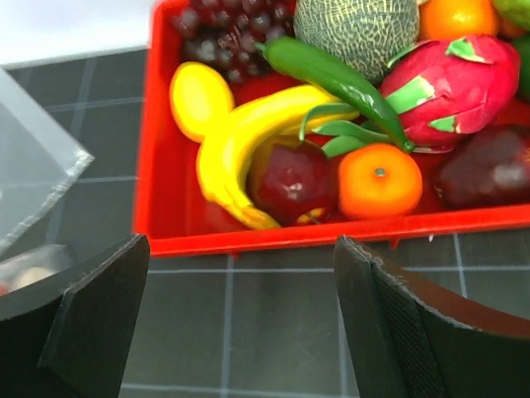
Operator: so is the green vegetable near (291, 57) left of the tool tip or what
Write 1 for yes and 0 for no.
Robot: 0
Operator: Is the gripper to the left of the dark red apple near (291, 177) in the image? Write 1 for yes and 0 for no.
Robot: 1
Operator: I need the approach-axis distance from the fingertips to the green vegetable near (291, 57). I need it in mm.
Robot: 234mm
